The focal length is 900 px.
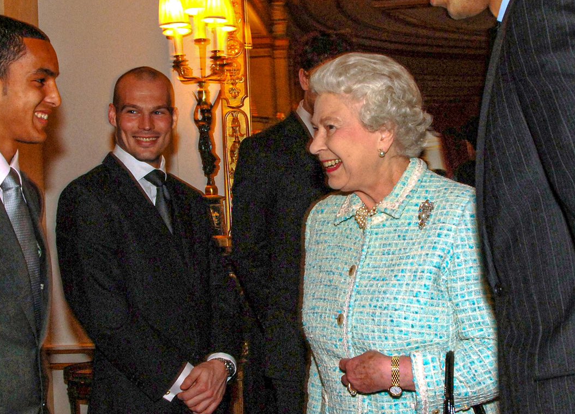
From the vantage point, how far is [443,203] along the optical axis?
2267 millimetres

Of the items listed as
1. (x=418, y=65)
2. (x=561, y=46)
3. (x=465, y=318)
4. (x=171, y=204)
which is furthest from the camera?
(x=418, y=65)

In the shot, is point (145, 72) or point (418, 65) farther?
point (418, 65)

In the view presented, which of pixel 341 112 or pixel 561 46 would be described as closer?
pixel 561 46

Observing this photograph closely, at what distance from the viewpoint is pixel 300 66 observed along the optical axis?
4470 millimetres

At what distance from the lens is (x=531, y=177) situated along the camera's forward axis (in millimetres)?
1398

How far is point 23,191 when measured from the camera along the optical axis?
2.68 meters

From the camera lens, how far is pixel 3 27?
2.81 m

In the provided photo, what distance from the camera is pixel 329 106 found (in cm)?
245

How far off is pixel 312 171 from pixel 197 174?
4.98 ft

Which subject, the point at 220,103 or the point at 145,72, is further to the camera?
the point at 220,103

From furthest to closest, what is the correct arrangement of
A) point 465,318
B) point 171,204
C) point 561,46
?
point 171,204, point 465,318, point 561,46

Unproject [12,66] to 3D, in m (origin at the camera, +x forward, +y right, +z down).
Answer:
(2.75, -0.86, -0.44)

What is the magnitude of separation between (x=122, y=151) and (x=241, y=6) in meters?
1.96

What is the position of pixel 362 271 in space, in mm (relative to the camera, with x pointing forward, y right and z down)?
(2316, 191, 165)

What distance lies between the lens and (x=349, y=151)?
7.85ft

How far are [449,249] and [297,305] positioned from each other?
4.80ft

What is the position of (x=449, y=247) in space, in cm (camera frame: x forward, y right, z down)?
(220, 39, 10)

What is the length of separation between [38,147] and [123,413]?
8.35ft

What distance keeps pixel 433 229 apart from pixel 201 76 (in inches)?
107

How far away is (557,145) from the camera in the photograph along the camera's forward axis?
1290 mm

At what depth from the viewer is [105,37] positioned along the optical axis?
5243 mm

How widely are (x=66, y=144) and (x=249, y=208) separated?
1.92 metres
